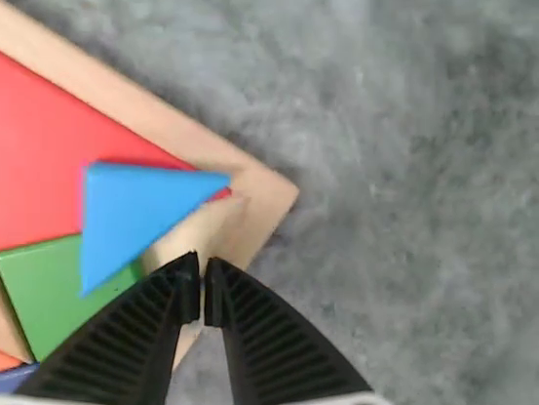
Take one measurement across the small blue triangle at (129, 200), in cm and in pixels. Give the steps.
Physical size: about 2.5 cm
Edges: (100, 162), (158, 238)
Size in the image = sqrt((158 - 100)^2 + (238 - 162)^2) = 96 px
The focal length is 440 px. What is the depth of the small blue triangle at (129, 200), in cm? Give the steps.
Distance from the camera = focal length * physical size / size in the image = 440 * 2.5 / 96 = 11.5 cm
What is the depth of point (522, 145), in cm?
12.9
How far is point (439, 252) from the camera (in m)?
0.137
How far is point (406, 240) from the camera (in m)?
0.136
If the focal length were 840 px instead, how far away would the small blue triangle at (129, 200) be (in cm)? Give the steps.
Distance from the camera = focal length * physical size / size in the image = 840 * 2.5 / 96 = 21.9 cm
